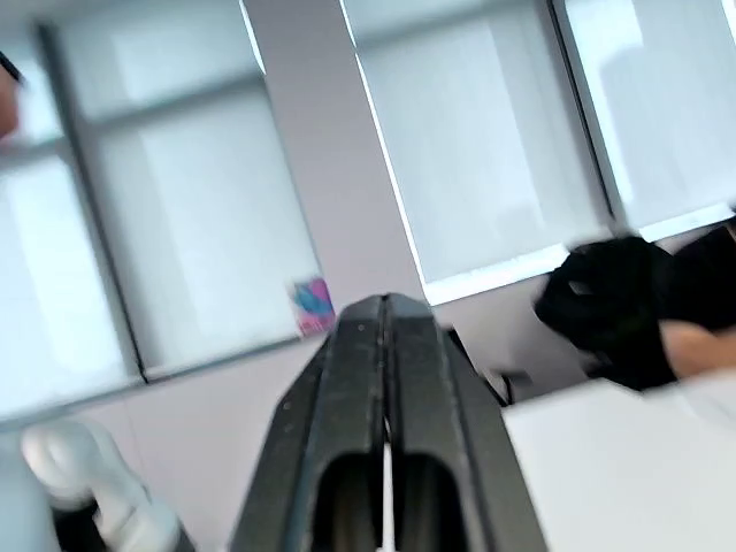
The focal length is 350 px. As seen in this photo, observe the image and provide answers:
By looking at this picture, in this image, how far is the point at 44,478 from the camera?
10.70 inches

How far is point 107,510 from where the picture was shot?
0.302 meters

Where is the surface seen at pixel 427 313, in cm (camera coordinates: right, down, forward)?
(1.2, 0.5, 7.7)

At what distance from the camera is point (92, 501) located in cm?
29.7

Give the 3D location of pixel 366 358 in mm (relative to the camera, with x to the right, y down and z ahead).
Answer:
(-1, 12, 66)

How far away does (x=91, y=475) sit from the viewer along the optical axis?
296 millimetres

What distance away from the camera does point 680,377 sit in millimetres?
791

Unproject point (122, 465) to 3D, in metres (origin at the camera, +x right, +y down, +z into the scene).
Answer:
(-0.237, 0.163, 0.329)

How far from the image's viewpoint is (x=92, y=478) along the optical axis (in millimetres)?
296

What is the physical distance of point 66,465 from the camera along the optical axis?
0.283 metres

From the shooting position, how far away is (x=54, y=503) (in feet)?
0.902

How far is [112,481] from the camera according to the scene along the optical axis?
1.014 feet
